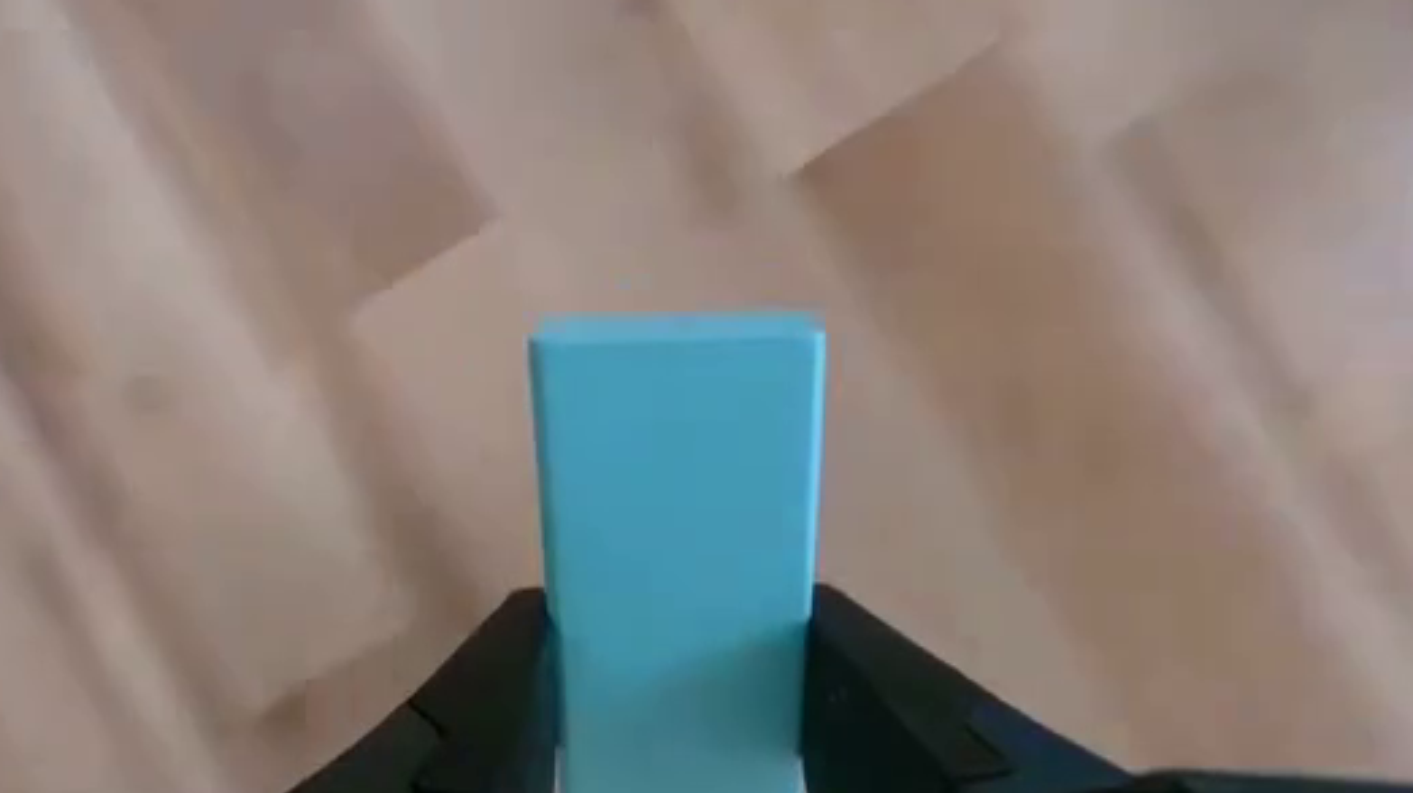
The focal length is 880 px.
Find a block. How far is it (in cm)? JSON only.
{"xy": [678, 396], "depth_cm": 8.6}
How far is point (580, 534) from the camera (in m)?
0.090
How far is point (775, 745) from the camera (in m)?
0.095
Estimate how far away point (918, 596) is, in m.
0.140
